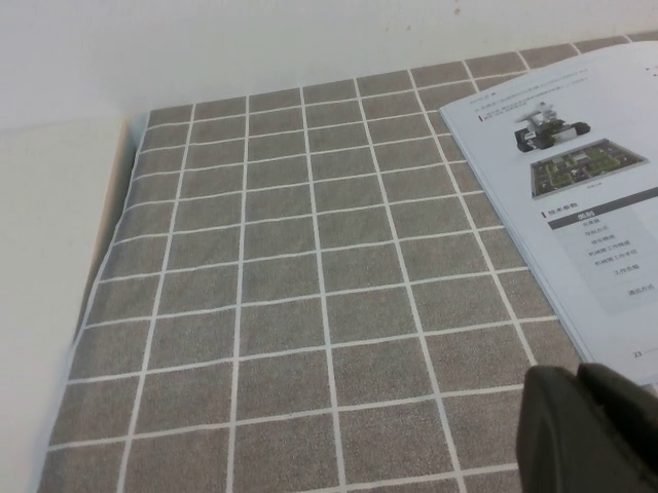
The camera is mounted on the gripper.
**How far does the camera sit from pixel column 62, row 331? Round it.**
0.36 m.

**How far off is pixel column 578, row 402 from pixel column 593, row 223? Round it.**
0.30 m.

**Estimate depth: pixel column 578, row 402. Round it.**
0.09 m.

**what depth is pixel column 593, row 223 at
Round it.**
0.36 m.

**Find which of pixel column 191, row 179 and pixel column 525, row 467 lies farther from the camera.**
Pixel column 191, row 179.

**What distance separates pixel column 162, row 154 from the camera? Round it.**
0.51 m.

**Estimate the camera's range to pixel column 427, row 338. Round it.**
0.33 m.

